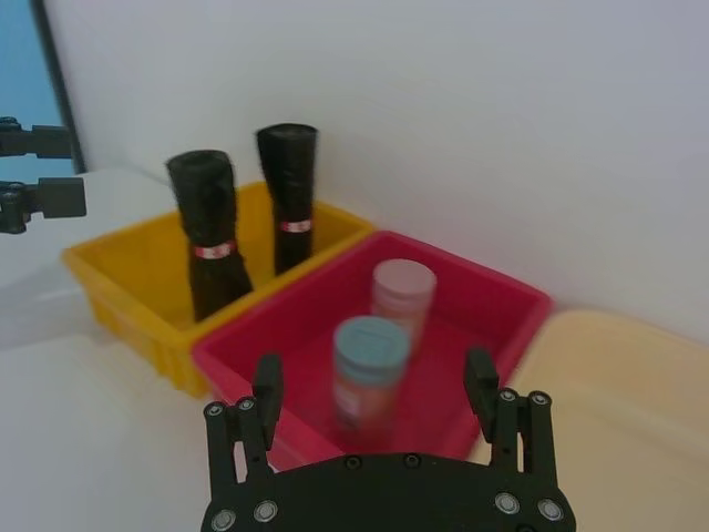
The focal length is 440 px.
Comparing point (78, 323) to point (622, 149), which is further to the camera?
point (78, 323)

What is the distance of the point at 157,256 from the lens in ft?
1.46

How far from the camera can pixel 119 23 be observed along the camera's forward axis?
58.6 cm

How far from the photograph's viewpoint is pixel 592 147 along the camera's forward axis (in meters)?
0.31

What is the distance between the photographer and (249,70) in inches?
19.10

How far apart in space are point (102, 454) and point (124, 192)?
1.438 ft

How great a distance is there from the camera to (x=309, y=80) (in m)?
0.44

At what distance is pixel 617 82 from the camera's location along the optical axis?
0.943 feet

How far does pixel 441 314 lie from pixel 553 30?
0.844ft

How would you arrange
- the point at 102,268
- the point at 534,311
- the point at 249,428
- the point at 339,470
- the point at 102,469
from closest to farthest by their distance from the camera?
the point at 339,470 → the point at 249,428 → the point at 102,469 → the point at 534,311 → the point at 102,268

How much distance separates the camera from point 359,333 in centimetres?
29.3

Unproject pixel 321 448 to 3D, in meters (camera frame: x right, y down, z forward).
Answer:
(-0.019, 0.099, 0.236)

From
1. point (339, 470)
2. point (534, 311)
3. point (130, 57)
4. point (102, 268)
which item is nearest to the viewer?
point (339, 470)

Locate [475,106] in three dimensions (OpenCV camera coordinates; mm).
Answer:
(97, -130, 353)

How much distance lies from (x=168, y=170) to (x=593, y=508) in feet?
1.24

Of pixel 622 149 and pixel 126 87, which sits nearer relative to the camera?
pixel 622 149

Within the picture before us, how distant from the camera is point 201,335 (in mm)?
300

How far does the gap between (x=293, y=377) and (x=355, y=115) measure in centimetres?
25.5

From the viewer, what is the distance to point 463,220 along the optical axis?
40.4 centimetres

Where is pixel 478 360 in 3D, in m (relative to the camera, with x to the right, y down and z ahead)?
(0.046, 0.036, 0.164)

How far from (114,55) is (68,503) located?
0.60 metres

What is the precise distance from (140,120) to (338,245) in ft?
1.44

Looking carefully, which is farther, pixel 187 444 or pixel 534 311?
pixel 534 311
